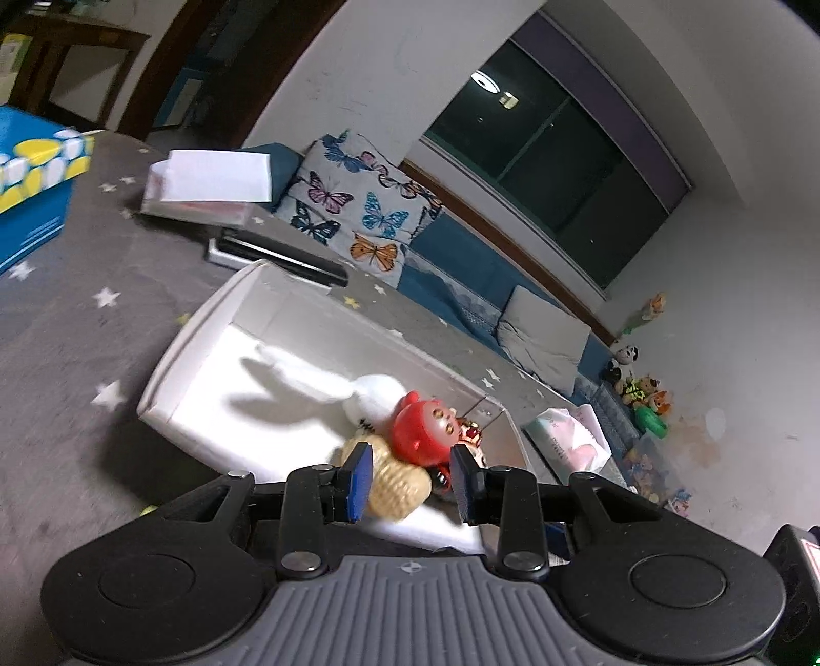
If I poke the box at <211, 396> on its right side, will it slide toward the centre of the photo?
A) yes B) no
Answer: B
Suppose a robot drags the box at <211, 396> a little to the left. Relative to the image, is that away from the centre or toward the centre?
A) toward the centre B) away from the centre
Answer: B
